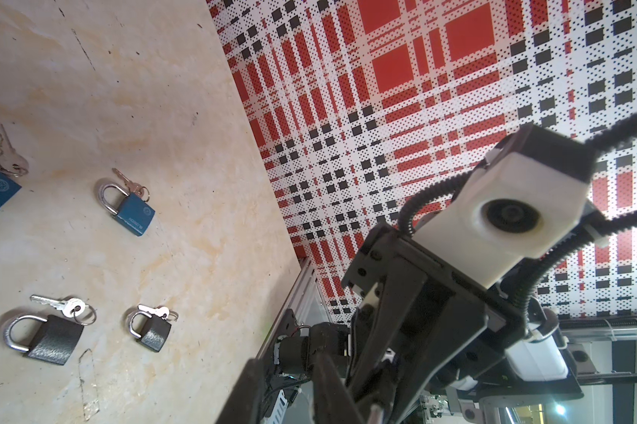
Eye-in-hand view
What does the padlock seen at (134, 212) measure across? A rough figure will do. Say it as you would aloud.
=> Three centimetres.
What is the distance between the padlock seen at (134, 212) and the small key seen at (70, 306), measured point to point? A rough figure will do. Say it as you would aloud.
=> Eleven centimetres.
